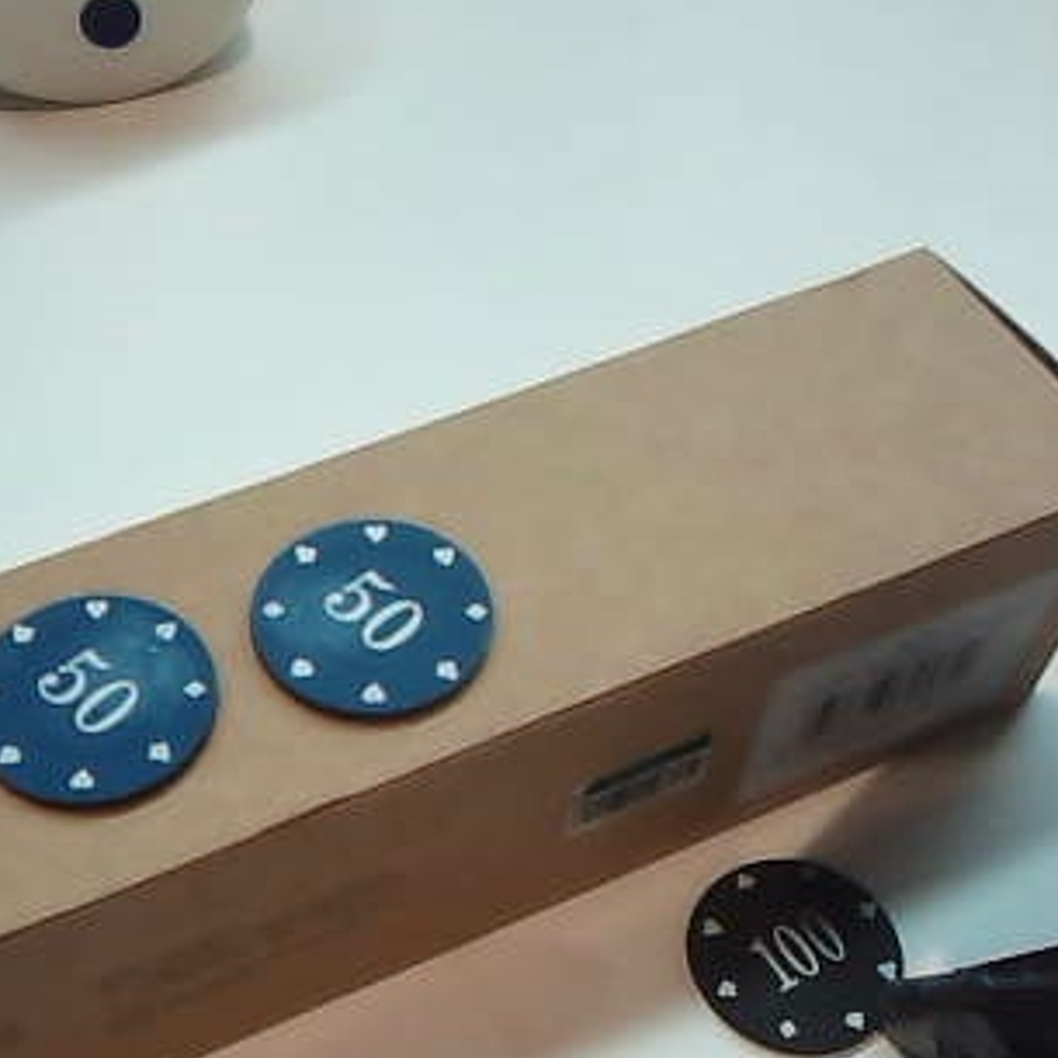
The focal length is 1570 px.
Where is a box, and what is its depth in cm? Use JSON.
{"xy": [258, 775], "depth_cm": 23.7}
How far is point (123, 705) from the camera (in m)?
0.240
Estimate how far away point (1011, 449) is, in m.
0.268
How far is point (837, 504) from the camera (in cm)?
26.2
